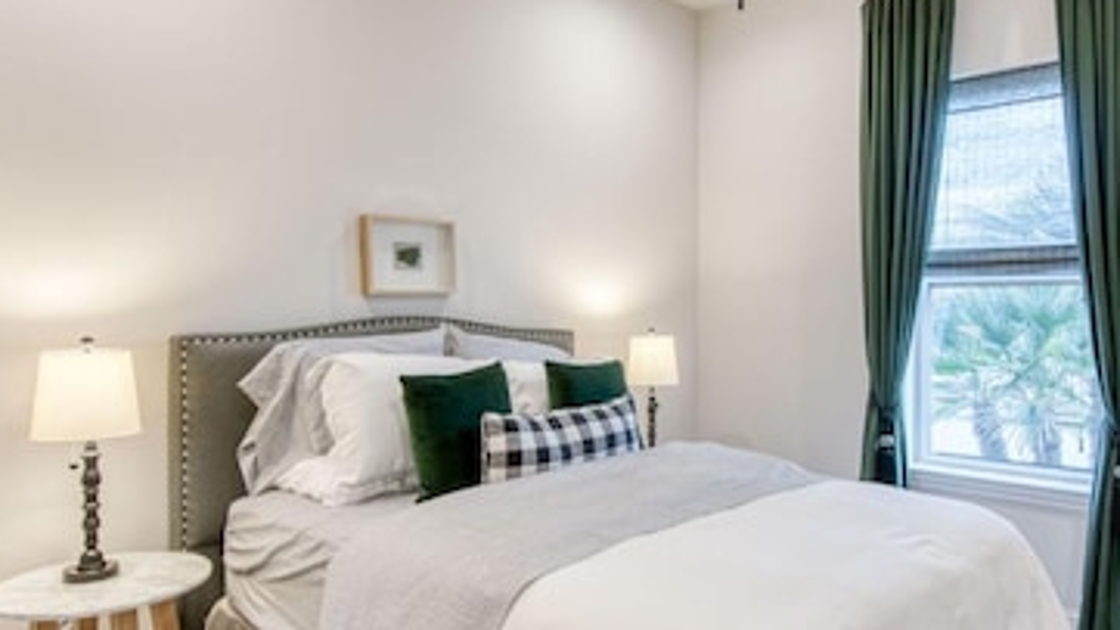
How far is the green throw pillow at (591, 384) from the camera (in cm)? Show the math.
Edges: (547, 385), (626, 380)
Actual span ≈ 29.4 cm
Apparent span = √((626 - 547)² + (385 - 380)²) = 79 px
Focal length ≈ 860 px
Depth = focal length × actual span / apparent span = 860 × 29.4 / 79 = 320.1 cm
